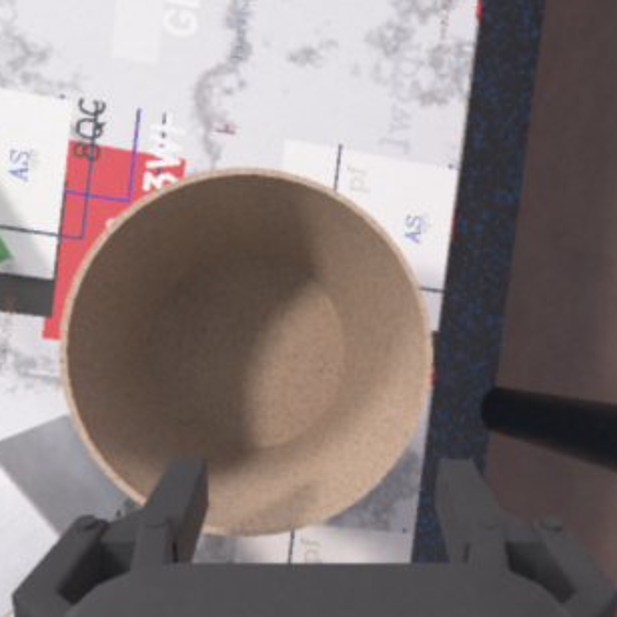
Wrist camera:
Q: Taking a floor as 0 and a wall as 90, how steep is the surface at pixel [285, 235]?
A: 81°
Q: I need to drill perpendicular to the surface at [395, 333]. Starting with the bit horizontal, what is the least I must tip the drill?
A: 6°
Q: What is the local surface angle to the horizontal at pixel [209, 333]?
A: 0°
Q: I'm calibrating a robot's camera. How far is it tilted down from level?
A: 83°
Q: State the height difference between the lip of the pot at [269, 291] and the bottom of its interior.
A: 9cm
